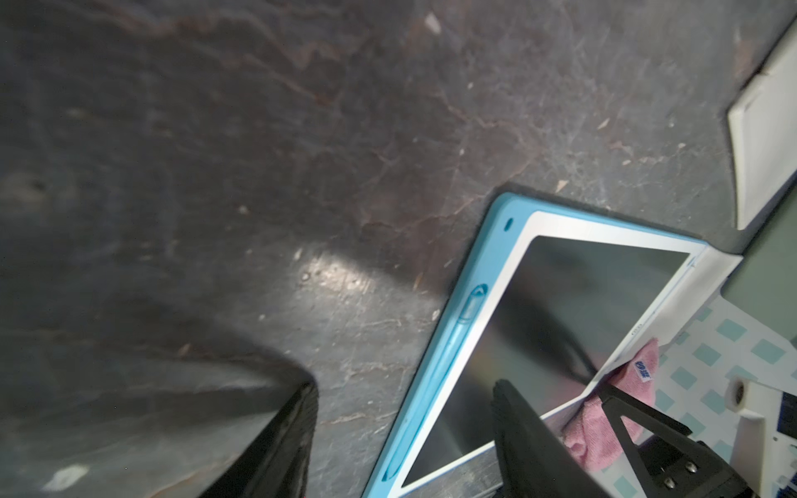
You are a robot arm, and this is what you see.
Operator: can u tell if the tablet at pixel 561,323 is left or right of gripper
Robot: Right
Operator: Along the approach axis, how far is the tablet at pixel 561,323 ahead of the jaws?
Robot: 4.7 centimetres
